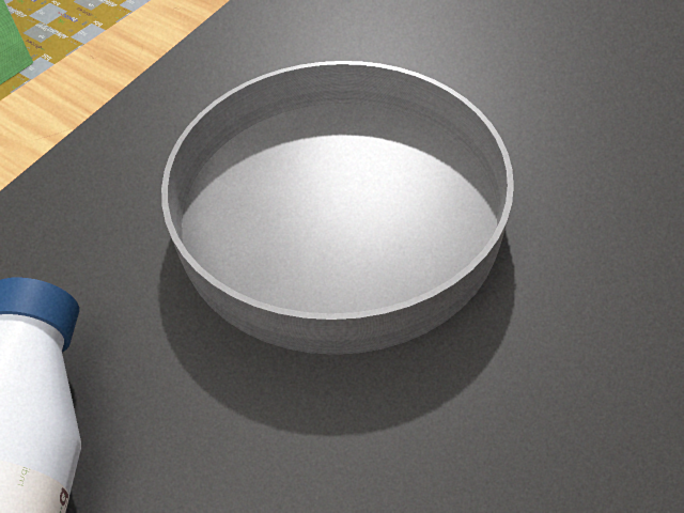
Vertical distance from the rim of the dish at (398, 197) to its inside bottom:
2.2 cm
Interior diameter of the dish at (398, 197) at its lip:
13.3 cm
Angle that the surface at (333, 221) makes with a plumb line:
90 degrees
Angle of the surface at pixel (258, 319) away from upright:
1 degree
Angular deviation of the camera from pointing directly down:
37 degrees
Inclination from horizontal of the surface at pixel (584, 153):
0 degrees
